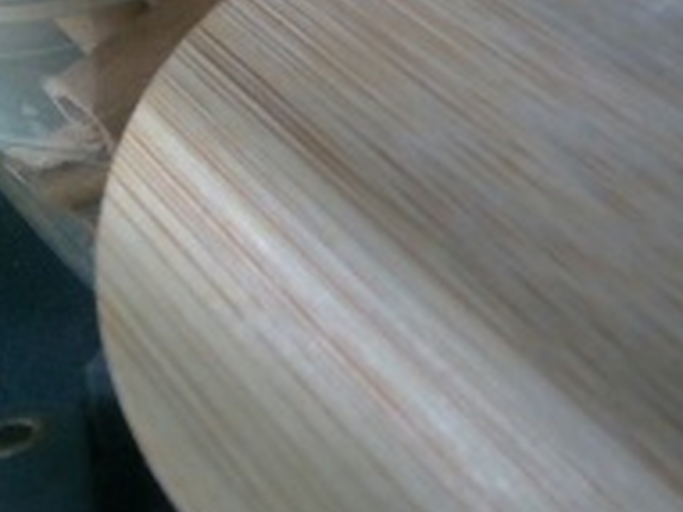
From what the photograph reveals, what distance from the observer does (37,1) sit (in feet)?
0.308

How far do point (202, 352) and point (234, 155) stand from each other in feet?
0.062

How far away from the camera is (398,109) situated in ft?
0.237

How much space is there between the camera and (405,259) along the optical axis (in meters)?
0.065

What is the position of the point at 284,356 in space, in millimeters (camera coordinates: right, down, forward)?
(-4, 8, 63)

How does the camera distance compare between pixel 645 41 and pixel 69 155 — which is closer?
pixel 645 41

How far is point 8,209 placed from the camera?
0.177 m

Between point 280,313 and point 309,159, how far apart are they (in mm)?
15

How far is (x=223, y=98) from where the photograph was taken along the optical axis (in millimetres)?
77

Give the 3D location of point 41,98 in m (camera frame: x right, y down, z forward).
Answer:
(-0.039, -0.021, 0.111)

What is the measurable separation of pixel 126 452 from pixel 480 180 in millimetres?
45

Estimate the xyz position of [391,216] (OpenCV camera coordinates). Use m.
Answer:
(0.004, -0.003, 0.067)

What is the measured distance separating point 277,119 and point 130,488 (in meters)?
0.039

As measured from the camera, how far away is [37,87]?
109 mm

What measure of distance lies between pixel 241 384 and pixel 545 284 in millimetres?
25

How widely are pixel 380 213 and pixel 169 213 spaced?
0.019m

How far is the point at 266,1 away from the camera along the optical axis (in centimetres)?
8.3

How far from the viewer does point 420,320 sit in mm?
62

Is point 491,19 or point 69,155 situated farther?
point 69,155

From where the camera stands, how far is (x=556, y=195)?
0.065 meters
